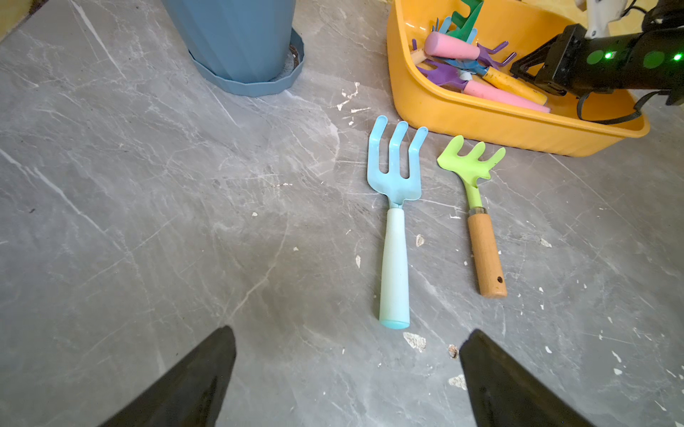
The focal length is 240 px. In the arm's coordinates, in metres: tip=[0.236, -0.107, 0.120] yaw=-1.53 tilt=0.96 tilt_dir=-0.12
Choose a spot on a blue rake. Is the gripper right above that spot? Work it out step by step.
Blue rake: at (394, 259)
Going straight down, the gripper lands at: (311, 339)
Offset right in the picture ≈ 0.069 m
Offset up in the picture ≈ 0.060 m
Picture right, in the arm's axes = (cos(yaw), sin(yaw)) = (cos(-1.53), sin(-1.53)) = (0.041, -0.999)
Picture up, in the arm's axes = (-sin(yaw), cos(yaw)) = (0.999, 0.041)
Move = offset right × picture right + offset up × picture up = 0.069 × (0.041, -0.999) + 0.060 × (0.999, 0.041) = (0.063, -0.066) m
Target = tip + move = (0.236, -0.107) + (0.063, -0.066) = (0.299, -0.173) m
Length of the move = √(0.063² + (-0.066)²) = 0.091 m
Lined up (within 0.02 m)? 0.091 ≥ 0.02, so no
